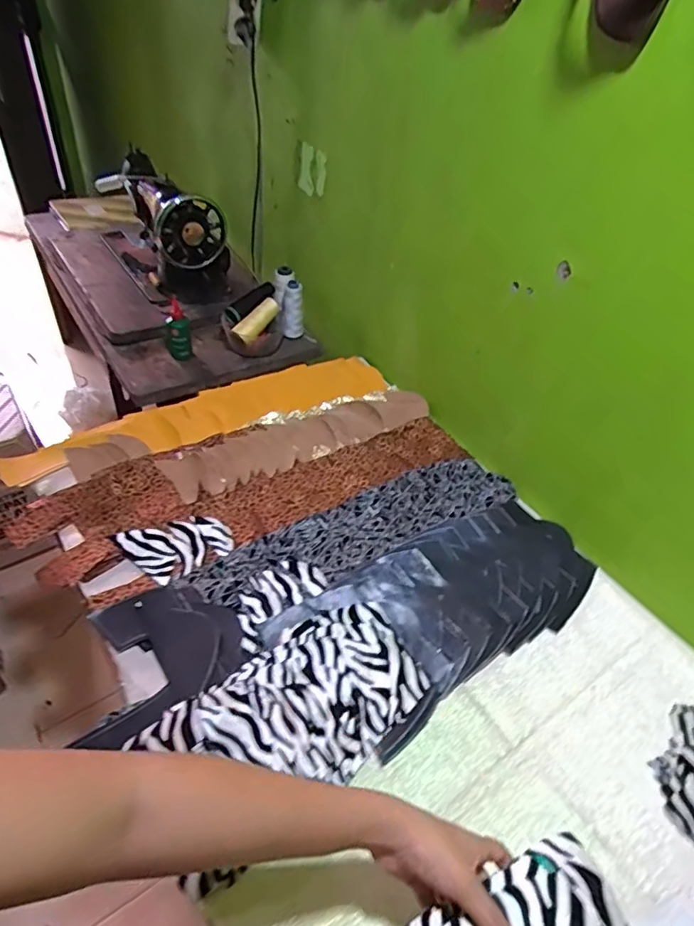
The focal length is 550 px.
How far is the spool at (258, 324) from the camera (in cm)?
106.4
